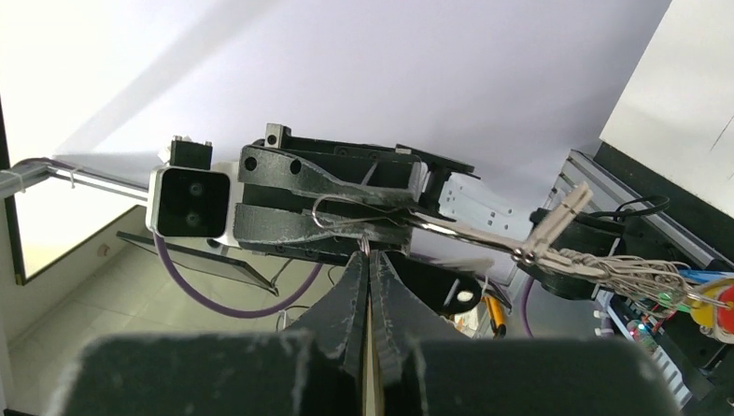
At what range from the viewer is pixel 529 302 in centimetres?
66.8

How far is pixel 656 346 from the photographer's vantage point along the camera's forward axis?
15.34 inches

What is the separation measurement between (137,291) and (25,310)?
657 mm

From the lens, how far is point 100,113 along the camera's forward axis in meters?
0.72

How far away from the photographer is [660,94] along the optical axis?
0.48 meters

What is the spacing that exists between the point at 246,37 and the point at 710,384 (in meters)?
0.71

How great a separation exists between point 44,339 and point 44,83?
2619mm

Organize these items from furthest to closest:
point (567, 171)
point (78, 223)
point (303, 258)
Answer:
point (78, 223)
point (567, 171)
point (303, 258)

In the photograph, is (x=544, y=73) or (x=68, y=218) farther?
(x=68, y=218)

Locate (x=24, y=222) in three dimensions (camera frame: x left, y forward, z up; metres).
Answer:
(1.948, 2.308, -0.085)

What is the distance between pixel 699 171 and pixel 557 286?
190 millimetres

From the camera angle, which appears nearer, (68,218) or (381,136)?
(381,136)

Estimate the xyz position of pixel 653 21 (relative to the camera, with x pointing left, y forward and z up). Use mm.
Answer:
(-423, 582, 276)

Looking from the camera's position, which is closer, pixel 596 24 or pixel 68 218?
pixel 596 24

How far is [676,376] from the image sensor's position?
359 millimetres

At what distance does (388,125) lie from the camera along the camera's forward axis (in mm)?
690

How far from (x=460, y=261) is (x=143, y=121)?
0.64 metres

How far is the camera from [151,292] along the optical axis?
3.03m

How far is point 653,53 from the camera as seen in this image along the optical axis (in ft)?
1.72

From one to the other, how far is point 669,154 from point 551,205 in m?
0.26

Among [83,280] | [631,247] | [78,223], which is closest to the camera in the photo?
[631,247]

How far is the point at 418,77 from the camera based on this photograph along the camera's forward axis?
65.2 centimetres

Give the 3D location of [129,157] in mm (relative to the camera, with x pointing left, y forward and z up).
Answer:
(442, 753, 94)
